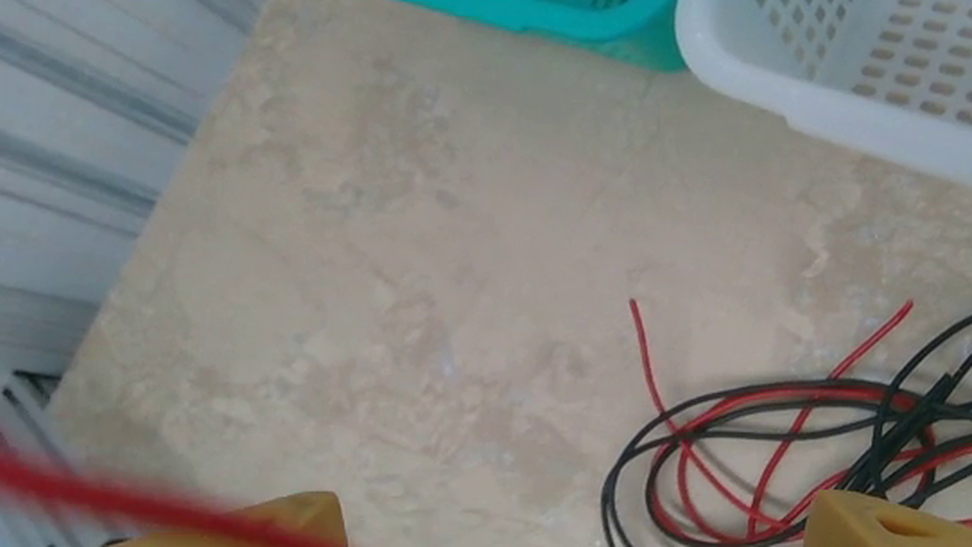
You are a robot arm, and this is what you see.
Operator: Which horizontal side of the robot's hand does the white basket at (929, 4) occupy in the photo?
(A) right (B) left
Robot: (A)
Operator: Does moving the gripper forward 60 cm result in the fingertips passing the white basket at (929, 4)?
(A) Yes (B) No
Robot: (A)
